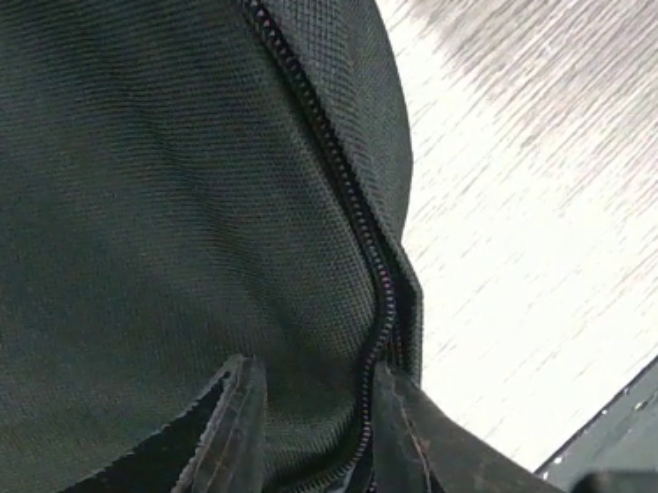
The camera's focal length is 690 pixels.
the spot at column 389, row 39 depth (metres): 0.19
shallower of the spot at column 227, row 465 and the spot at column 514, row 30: spot at column 227, row 465
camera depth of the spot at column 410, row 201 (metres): 0.21
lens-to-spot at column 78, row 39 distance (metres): 0.17
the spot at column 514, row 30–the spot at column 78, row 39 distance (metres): 0.12
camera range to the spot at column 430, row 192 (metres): 0.21
